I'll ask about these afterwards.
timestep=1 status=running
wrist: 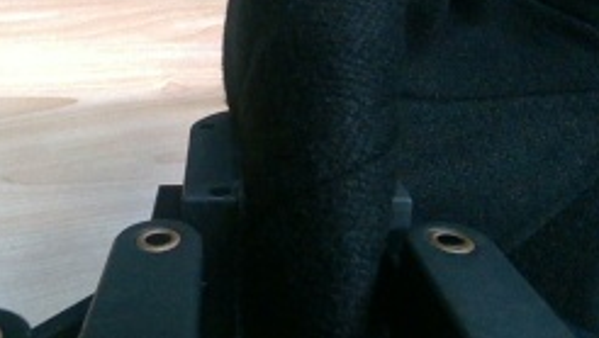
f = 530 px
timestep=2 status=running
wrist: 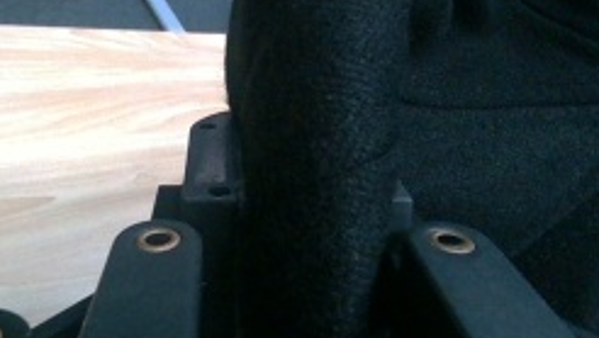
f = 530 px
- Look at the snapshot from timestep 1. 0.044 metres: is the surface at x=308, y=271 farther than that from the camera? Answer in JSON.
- {"answer": true}
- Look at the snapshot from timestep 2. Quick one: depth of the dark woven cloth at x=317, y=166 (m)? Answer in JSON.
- {"answer_m": 0.076}
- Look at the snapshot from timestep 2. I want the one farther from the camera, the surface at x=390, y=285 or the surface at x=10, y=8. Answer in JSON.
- {"answer": "surface at x=10, y=8"}
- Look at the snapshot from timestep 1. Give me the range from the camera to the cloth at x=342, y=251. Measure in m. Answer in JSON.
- {"answer_m": 0.076}
